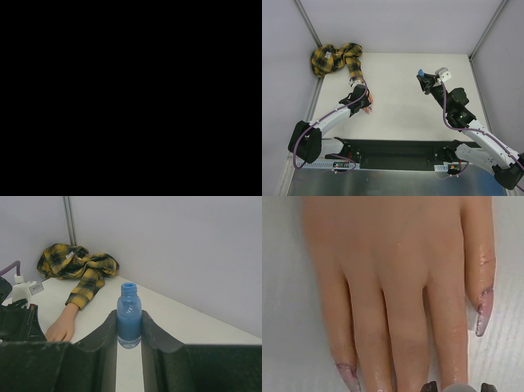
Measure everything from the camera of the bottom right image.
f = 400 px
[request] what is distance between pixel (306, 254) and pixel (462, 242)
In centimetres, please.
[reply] 7.4 cm
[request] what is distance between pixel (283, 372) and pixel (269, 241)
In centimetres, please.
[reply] 6.2 cm
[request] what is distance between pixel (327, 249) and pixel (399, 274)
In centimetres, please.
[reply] 3.1 cm
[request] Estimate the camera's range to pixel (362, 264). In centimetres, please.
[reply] 17.3 cm
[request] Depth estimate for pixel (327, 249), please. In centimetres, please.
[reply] 17.6 cm
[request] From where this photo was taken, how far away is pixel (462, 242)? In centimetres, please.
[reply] 17.8 cm
